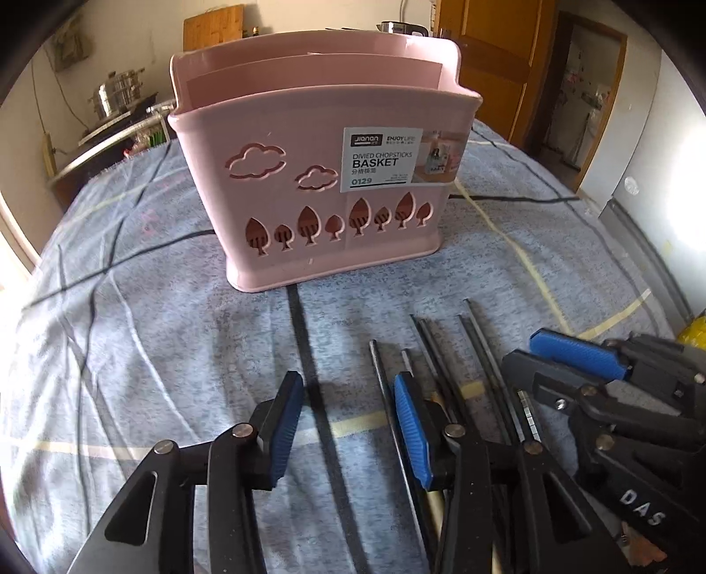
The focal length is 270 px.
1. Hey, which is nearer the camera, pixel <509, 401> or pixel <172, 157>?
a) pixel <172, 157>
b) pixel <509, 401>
b)
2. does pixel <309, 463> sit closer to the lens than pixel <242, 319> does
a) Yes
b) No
a)
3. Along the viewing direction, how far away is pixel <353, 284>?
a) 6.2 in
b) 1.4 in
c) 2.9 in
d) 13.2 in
a)
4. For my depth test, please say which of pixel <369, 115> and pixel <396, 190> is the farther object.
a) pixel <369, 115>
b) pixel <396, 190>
b)
